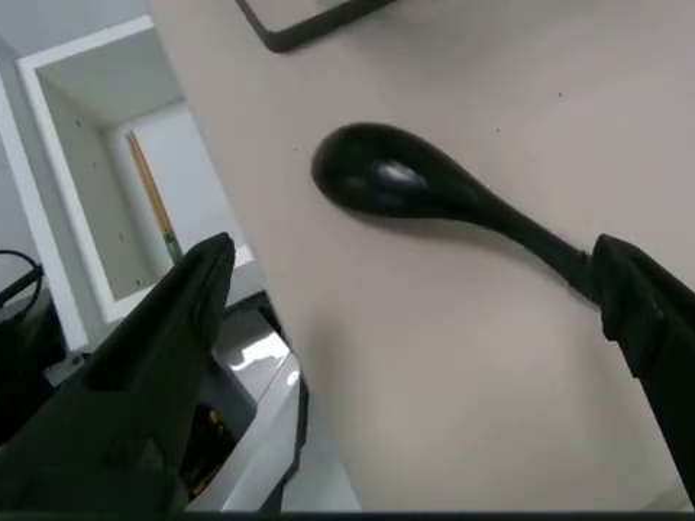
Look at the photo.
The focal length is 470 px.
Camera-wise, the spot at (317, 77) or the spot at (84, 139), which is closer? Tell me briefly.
Looks like the spot at (317, 77).
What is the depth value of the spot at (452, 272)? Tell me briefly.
About 190 mm from the camera.
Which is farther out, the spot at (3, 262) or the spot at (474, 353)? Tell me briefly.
The spot at (3, 262) is more distant.
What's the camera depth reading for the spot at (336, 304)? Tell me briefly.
About 189 mm from the camera.
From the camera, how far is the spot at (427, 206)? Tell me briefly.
I'd estimate 173 mm.
